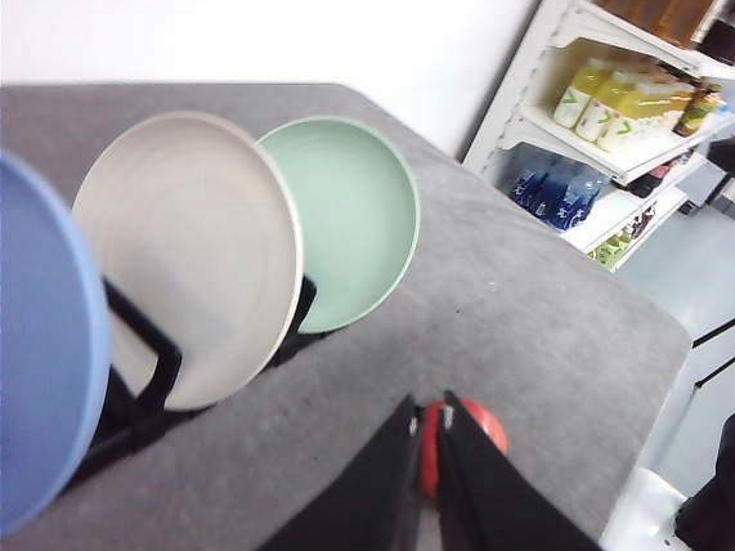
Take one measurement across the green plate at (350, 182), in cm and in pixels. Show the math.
Real span ≈ 19.2 cm
Opposite edges: (327, 118), (369, 310)
Apparent span = sqrt((369 - 327)^2 + (310 - 118)^2) = 197 px
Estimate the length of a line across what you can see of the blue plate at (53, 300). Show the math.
Real span ≈ 14.7 cm
Opposite edges: (54, 192), (54, 496)
Apparent span = 496 - 192 = 304 px
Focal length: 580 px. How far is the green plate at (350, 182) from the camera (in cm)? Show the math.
Depth = focal length * real span / apparent span = 580 * 19.2 / 197 = 56.5 cm
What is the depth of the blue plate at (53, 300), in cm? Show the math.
Depth = focal length * real span / apparent span = 580 * 14.7 / 304 = 28.0 cm
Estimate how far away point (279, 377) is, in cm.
50.9
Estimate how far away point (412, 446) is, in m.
0.10
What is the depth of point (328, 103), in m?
1.07
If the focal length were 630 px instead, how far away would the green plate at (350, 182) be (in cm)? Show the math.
Depth = focal length * real span / apparent span = 630 * 19.2 / 197 = 61.4 cm
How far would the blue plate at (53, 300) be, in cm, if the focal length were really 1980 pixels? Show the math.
Depth = focal length * real span / apparent span = 1980 * 14.7 / 304 = 95.7 cm
